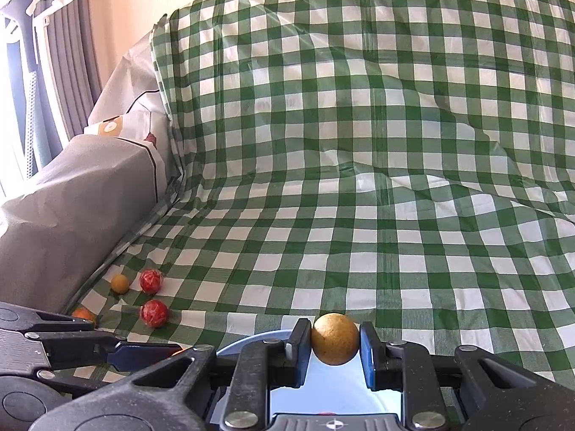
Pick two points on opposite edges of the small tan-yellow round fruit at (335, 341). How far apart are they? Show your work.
Physical size ≈ 2.2 cm
Edge pixels: (335, 312), (335, 365)
Apparent size = 365 - 312 = 53 px
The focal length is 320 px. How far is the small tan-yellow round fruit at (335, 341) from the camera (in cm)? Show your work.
Distance = focal length × physical size / apparent size = 320 × 2.2 / 53 = 13.3 cm
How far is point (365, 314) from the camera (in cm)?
33.5
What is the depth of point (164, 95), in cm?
52.7
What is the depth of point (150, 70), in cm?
54.3
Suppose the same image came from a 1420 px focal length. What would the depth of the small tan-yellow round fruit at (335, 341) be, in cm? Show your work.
Distance = focal length × physical size / apparent size = 1420 × 2.2 / 53 = 58.9 cm
